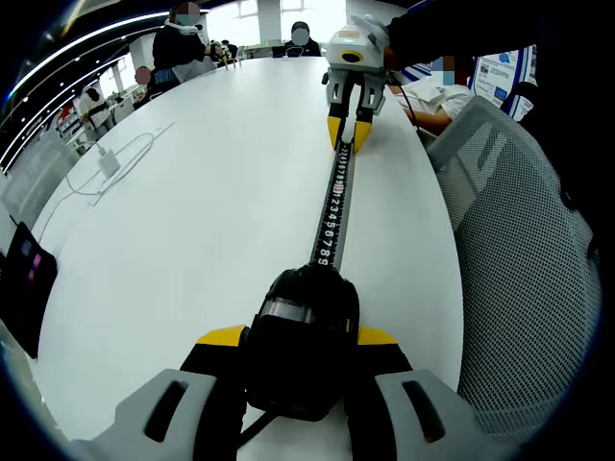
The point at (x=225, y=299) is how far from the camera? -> 16.1 cm
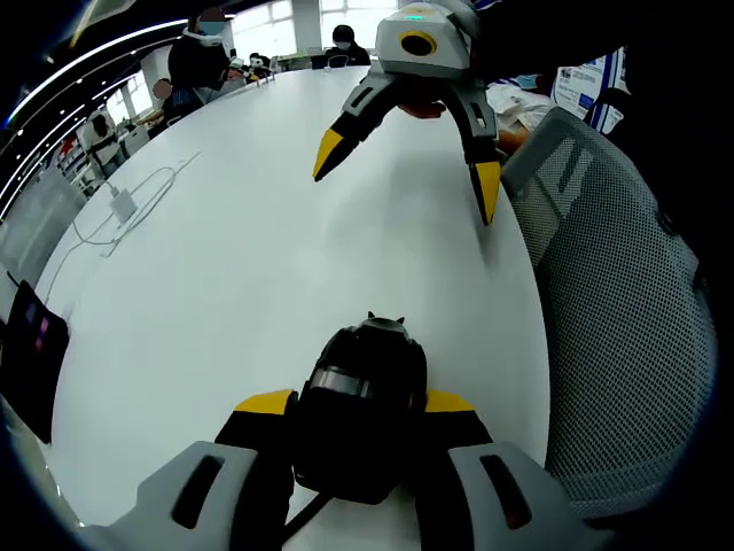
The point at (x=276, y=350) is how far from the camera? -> 16.9 cm
